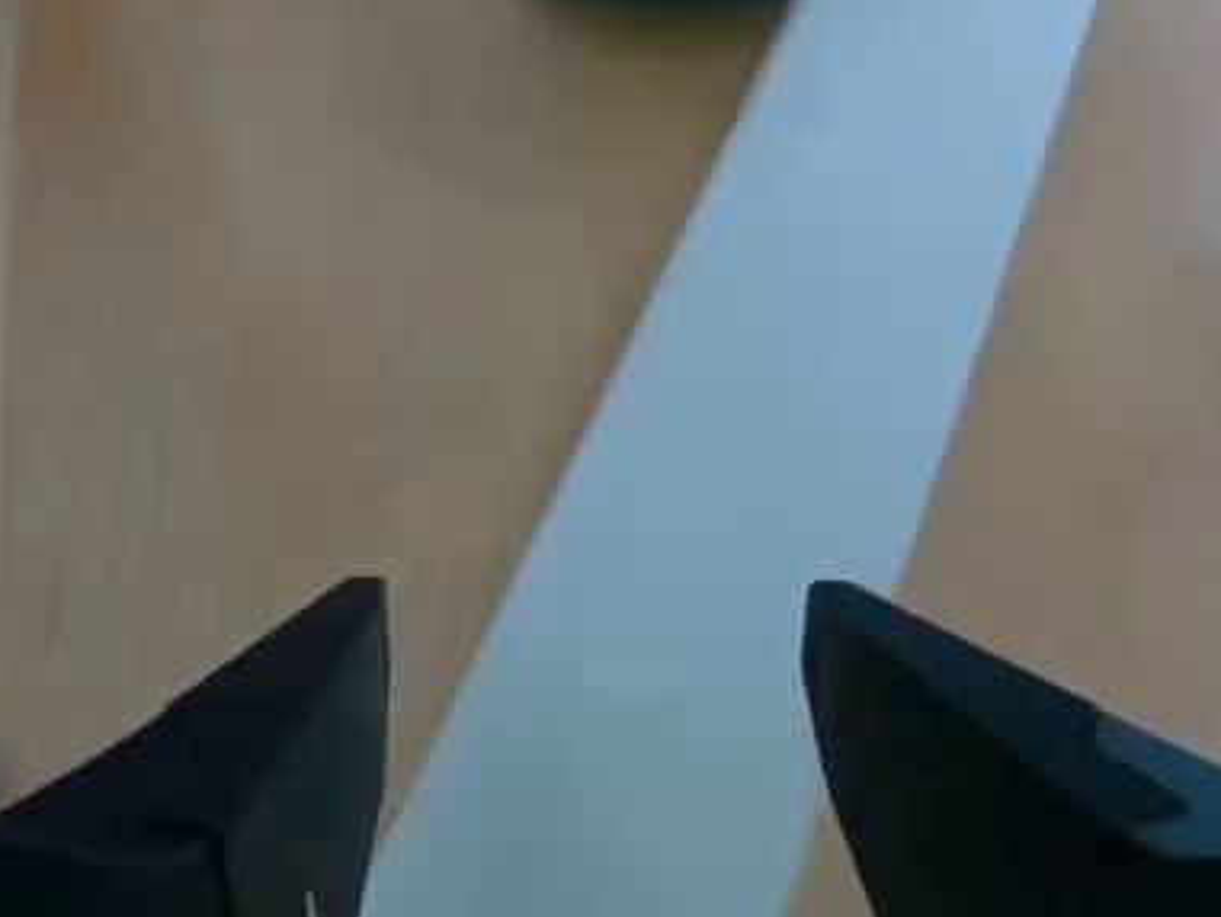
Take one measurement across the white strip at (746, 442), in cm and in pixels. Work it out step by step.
Actual span ≈ 5.5 cm
Opposite edges: (608, 395), (920, 502)
Span in the image = √((920 - 608)² + (502 - 395)²) = 330 px
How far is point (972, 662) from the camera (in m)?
0.082
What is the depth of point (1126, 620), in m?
0.164
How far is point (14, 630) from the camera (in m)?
0.171
